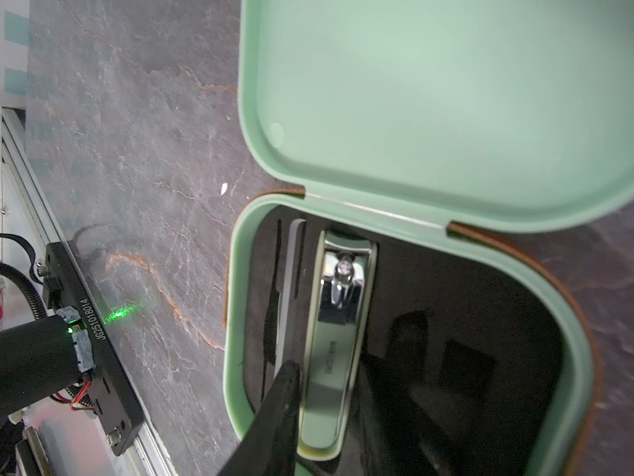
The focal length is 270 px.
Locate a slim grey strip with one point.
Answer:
(289,280)

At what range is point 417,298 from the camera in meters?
0.082

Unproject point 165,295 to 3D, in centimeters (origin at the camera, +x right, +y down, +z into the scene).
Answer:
(-10.0, 3.5, 18.2)

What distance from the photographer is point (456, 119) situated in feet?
0.222

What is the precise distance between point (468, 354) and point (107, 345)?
29.3 cm

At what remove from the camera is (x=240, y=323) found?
0.124 m

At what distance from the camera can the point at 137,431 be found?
235 mm

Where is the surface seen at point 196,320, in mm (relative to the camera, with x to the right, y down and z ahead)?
(-72, 46, 165)

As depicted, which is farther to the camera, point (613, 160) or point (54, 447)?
point (54, 447)

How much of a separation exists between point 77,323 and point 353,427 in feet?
0.898

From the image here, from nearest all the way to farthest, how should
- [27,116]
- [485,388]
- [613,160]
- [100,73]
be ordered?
[613,160]
[485,388]
[100,73]
[27,116]

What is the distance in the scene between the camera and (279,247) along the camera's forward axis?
10.6 centimetres

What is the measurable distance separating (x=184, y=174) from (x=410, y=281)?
13.2cm

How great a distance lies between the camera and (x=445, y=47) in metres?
0.067

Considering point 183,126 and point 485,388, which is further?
point 183,126

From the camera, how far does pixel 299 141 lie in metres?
0.095

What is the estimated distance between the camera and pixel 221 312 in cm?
15.0

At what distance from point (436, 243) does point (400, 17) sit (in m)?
0.059

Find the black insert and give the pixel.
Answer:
(470, 288)
